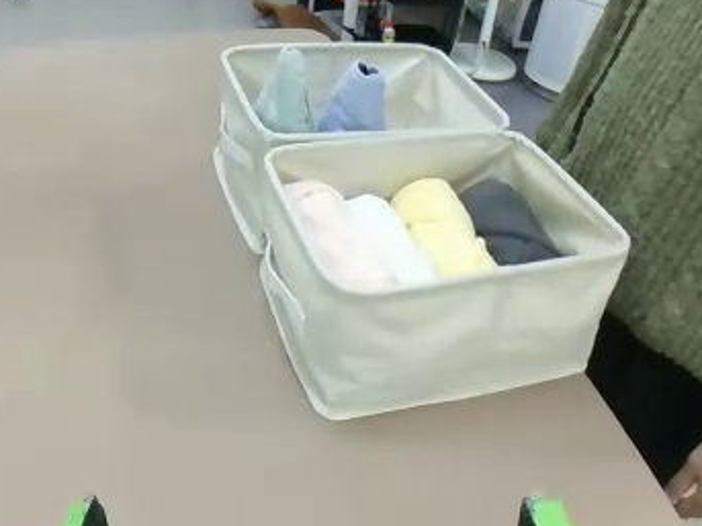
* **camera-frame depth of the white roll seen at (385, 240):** 26.5 inches
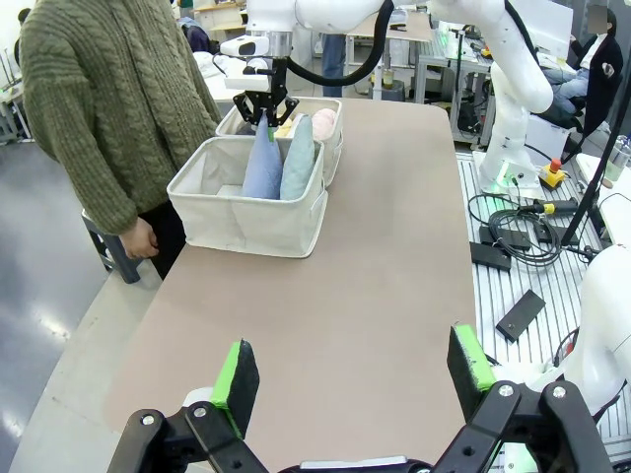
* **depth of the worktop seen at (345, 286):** 25.5 inches
